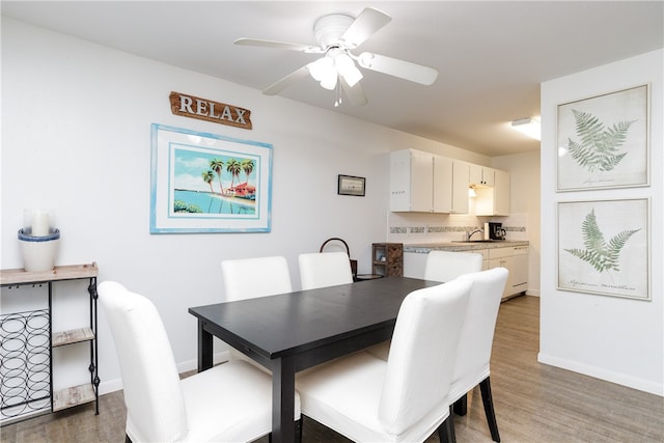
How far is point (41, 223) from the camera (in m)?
2.004
